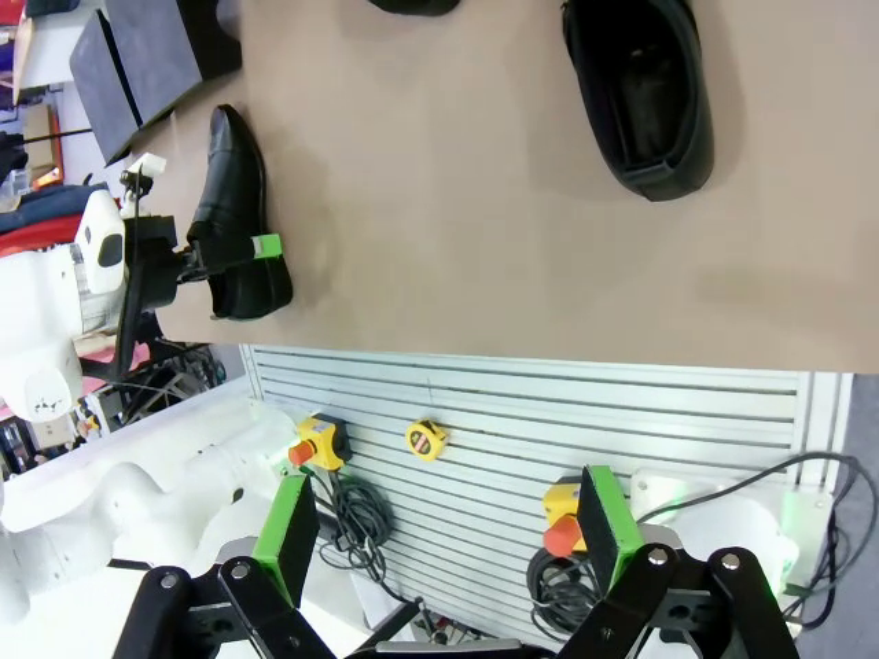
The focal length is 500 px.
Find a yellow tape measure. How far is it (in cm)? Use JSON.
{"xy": [426, 438], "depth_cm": 72.3}
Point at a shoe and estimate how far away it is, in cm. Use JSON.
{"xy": [254, 288], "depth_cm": 55.3}
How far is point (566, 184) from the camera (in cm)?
35.4
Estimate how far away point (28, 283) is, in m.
0.314
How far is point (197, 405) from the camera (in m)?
1.963
